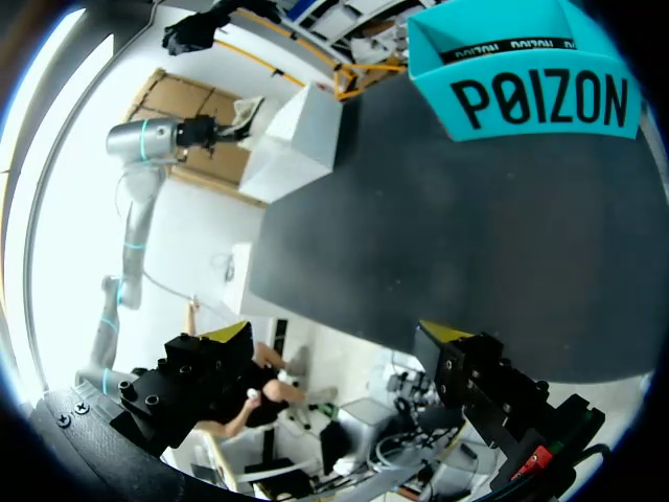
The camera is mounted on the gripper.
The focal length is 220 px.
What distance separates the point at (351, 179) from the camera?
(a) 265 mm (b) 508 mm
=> b
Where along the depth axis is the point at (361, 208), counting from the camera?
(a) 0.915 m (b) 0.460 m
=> b
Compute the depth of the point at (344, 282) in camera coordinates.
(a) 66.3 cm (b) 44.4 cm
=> b
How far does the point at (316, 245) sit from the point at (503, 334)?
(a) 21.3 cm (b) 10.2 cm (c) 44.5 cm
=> c
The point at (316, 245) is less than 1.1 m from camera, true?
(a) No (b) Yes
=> b
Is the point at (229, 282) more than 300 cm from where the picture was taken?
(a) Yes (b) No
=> b
